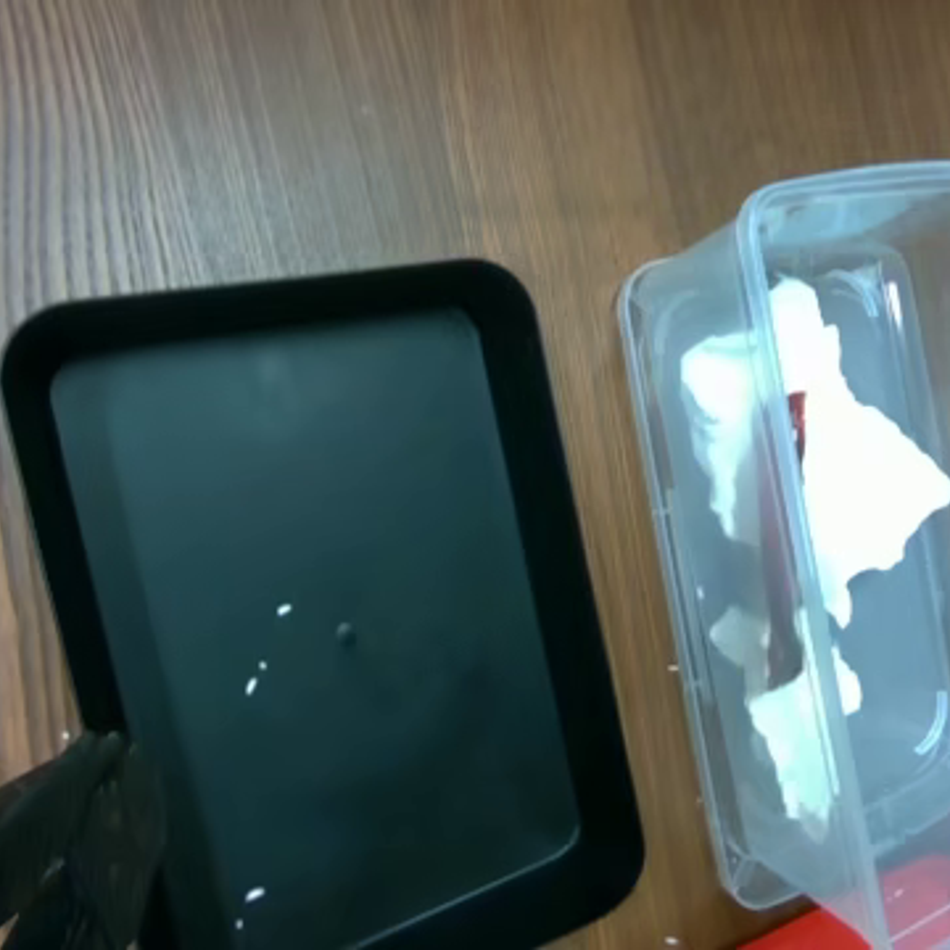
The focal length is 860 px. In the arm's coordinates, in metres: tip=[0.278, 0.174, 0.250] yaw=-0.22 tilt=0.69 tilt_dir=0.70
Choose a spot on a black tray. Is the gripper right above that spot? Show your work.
Black tray: pixel (288, 444)
Where the gripper would land: (261, 604)
Offset right in the picture ≈ 0.007 m
Offset up in the picture ≈ 0.063 m
Picture right, in the arm's axes = (cos(yaw), sin(yaw)) = (cos(-0.22), sin(-0.22)) = (0.976, -0.218)
Picture up, in the arm's axes = (-sin(yaw), cos(yaw)) = (0.218, 0.976)
Move = offset right * picture right + offset up * picture up = 0.007 * (0.976, -0.218) + 0.063 * (0.218, 0.976) = (0.021, 0.060) m
Goal = tip + move = (0.278, 0.174) + (0.021, 0.060) = (0.299, 0.234) m
Distance to move = sqrt(0.021^2 + 0.060^2) = 0.064 m
Lined up (within 0.02 m)? 0.064 >= 0.02, so no
